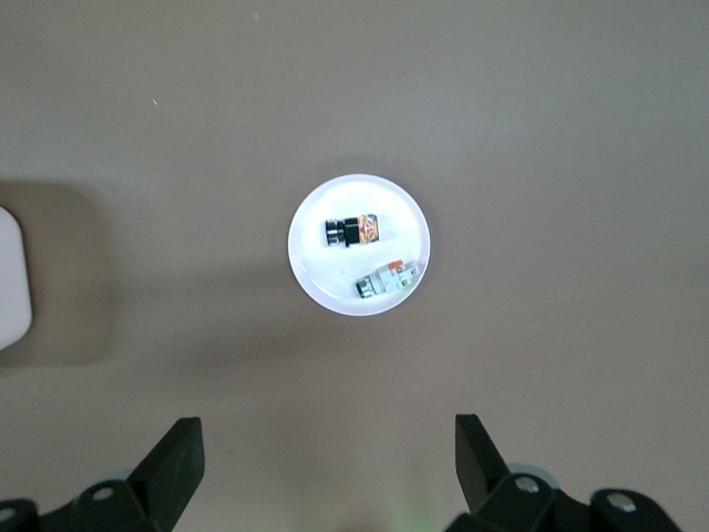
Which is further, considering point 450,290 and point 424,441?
point 424,441

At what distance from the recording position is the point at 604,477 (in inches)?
24.82

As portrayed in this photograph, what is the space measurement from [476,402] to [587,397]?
0.159 meters

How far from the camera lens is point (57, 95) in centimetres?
54.2

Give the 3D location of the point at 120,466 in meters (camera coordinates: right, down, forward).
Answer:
(-0.352, 0.295, 0.631)

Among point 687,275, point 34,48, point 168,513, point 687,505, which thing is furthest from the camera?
point 687,505

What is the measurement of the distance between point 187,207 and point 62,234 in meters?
0.175

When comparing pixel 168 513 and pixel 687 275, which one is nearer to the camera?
pixel 168 513

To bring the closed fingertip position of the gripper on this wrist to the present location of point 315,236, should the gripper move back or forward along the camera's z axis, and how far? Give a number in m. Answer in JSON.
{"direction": "forward", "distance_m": 0.404}

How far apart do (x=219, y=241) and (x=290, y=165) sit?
0.454 feet

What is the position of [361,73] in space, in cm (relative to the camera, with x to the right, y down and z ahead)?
(0.6, -24.4, 53.6)

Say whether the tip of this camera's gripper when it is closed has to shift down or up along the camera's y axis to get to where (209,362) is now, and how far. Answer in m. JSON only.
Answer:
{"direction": "down", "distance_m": 0.074}

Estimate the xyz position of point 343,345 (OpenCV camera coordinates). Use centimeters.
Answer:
(-1.8, 10.8, 59.7)

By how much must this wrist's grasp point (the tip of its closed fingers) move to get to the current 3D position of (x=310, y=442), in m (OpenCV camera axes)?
(-0.057, 0.195, 0.458)

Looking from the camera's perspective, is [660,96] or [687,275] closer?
[660,96]

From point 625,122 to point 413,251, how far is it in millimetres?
316

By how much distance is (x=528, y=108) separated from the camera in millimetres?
542

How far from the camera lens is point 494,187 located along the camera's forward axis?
56.0cm

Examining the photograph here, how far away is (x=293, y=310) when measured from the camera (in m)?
0.588

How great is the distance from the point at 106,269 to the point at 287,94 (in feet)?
1.109

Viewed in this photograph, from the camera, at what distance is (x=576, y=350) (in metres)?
0.597

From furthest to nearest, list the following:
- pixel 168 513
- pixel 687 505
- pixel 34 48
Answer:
1. pixel 687 505
2. pixel 34 48
3. pixel 168 513

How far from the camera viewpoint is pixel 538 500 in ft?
0.322

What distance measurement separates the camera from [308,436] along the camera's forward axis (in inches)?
24.43

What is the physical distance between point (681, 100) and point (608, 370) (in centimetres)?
36.8

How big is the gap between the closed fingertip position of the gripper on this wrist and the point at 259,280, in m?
0.437

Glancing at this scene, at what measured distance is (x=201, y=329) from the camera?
593 millimetres
